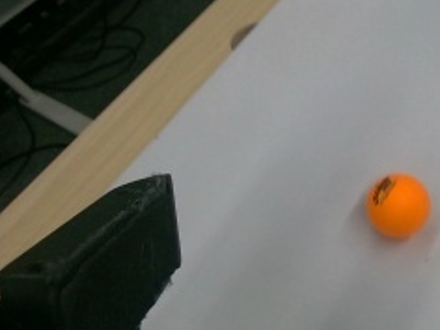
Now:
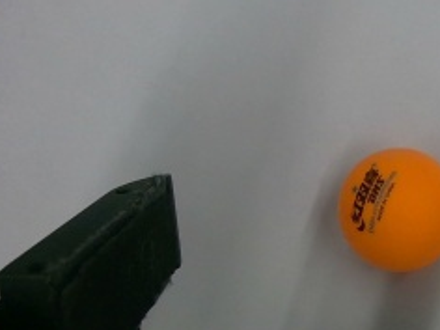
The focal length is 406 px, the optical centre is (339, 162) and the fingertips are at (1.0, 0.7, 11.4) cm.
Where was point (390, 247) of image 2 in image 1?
[389, 215]
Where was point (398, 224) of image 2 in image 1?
[394, 203]
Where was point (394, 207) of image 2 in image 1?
[394, 194]
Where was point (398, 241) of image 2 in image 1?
[393, 211]
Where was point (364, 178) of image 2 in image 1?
[382, 181]
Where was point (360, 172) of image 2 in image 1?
[380, 179]
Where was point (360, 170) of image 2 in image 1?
[381, 179]
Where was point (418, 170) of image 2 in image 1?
[409, 181]
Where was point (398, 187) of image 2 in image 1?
[397, 186]
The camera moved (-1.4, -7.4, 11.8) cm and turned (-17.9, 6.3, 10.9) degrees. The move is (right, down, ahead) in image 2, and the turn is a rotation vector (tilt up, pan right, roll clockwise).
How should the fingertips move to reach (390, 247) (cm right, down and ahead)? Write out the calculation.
In image 1: (389, 215)
Lens distortion: small
Corrected for the turn = (389, 215) rotated by (17.9, -6.3, -10.9) degrees = (341, 82)
Disparity in y = 82 - 247 = -165 px
Pixels from centre = 82 - 162 = -80 px
Depth = (focal length * move down - pixels from centre * move ahead) / disparity = (406 * (-7.4) - (-80) * 11.8) / (-165) = (-3004.4 - (-944)) / (-165) = -2060.4 / (-165) = 12.5 cm
Right of the camera = (x - centre x) * depth / focal length = (390 - 339) * 12.5 / 406 = 1.6 cm
Down from the camera = (y - centre y) * depth / focal length = (247 - 162) * 12.5 / 406 = 2.6 cm
From the fingertips = (right, down, depth) - fingertips = (1.6, 2.6, 12.5) - (1.0, 0.7, 11.4) = (0.6, 1.9, 1.1) cm
Between the fingers? no
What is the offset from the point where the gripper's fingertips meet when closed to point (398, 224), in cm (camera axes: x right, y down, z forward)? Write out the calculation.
In image 1: (394, 203)
Lens distortion: small
Corrected for the turn = (394, 203) rotated by (17.9, -6.3, -10.9) degrees = (344, 68)
Disparity in y = 68 - 224 = -156 px
Pixels from centre = 68 - 162 = -94 px
Depth = (focal length * move down - pixels from centre * move ahead) / disparity = (406 * (-7.4) - (-94) * 11.8) / (-156) = (-3004.4 - (-1109.2)) / (-156) = -1895.2 / (-156) = 12.1 cm
Right of the camera = (x - centre x) * depth / focal length = (398 - 339) * 12.1 / 406 = 1.8 cm
Down from the camera = (y - centre y) * depth / focal length = (224 - 162) * 12.1 / 406 = 1.8 cm
From the fingertips = (right, down, depth) - fingertips = (1.8, 1.8, 12.1) - (1.0, 0.7, 11.4) = (0.8, 1.1, 0.7) cm
Between the fingers? maybe
